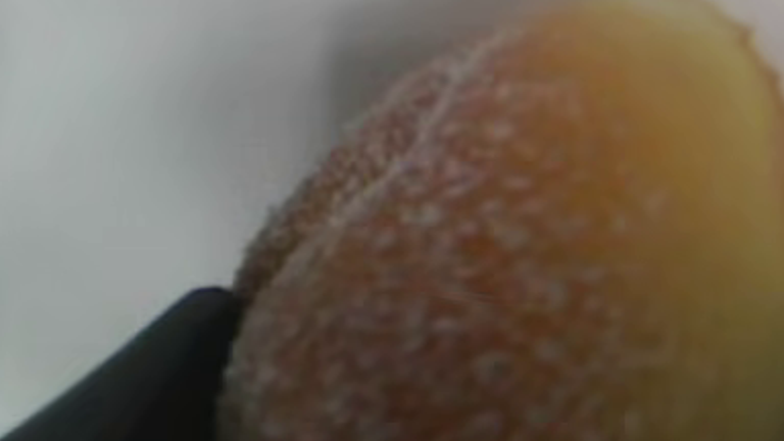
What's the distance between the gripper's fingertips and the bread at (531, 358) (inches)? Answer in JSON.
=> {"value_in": 1.6}
